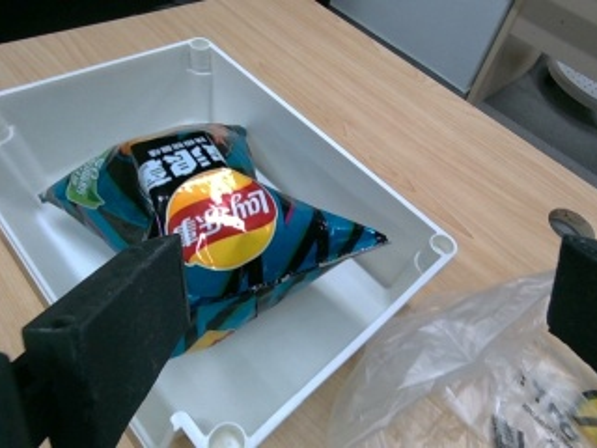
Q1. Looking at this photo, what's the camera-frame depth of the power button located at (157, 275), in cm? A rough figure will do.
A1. No power button in view, so I can't say.

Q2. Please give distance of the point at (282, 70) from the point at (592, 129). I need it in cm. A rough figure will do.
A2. Approximately 161cm

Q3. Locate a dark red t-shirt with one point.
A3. I can't see the dark red t-shirt here.

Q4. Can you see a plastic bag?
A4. Yes

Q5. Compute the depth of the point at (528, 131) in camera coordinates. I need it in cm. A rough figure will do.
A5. Approximately 148cm

